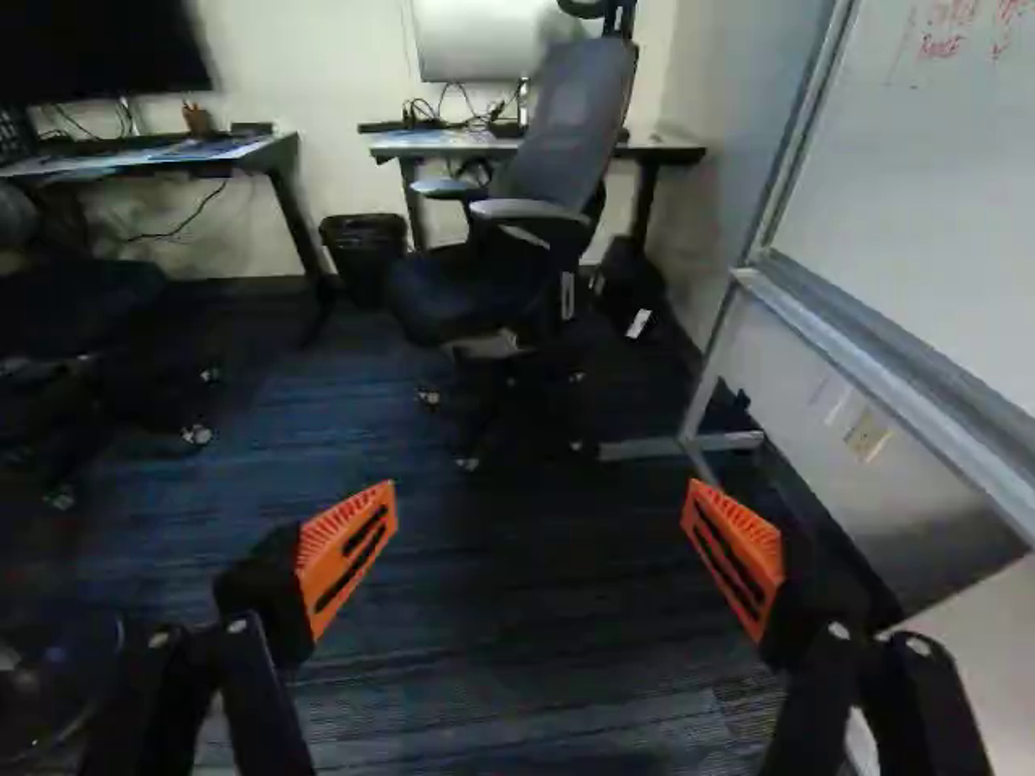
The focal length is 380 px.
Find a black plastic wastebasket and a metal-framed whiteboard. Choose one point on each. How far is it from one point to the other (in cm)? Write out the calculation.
Black plastic wastebasket: at (364, 253), depth ≈ 184.1 cm
Metal-framed whiteboard: at (954, 209), depth ≈ 45.6 cm
Gap in the image plane ≈ 141.1 cm
Depth gap = 184.1 - 45.6 = 138.5 cm
Distance = √(gap in the image plane² + depth gap²) = √(141.1² + 138.5²) = 197.7 cm
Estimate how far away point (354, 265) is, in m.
1.87
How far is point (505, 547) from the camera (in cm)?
105.0
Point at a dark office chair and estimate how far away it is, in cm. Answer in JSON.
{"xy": [579, 136], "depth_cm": 89.9}
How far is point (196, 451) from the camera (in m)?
1.27
